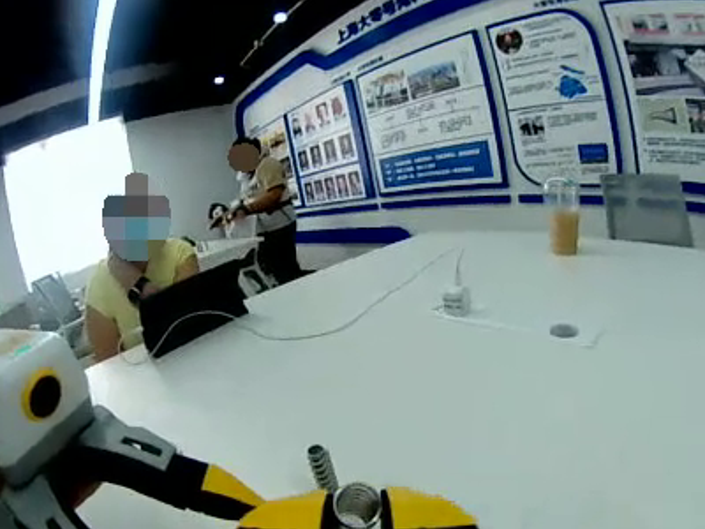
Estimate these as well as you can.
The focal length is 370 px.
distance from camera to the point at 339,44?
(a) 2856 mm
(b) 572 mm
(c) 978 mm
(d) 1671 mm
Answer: (a) 2856 mm
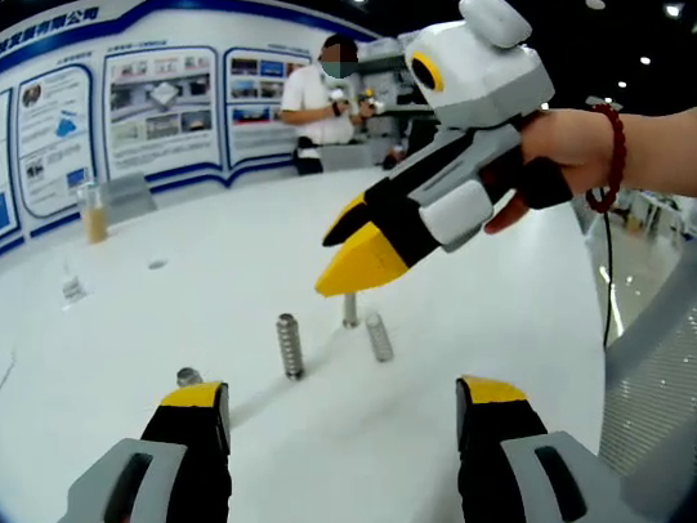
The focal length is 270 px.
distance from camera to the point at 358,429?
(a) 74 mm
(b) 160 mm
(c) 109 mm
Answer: (b) 160 mm
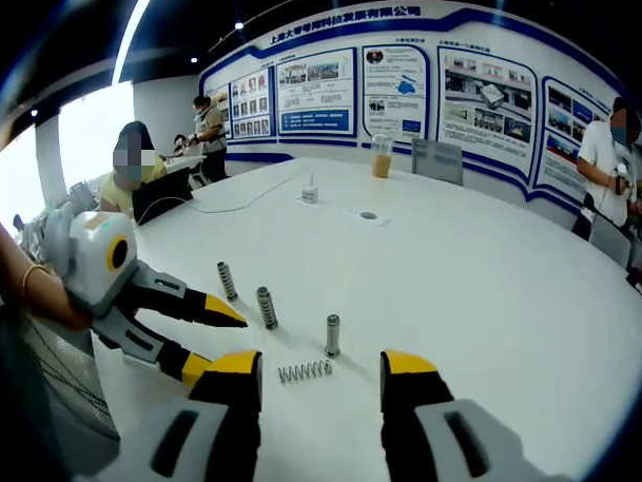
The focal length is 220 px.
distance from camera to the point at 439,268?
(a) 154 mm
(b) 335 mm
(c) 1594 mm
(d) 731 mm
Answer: (b) 335 mm
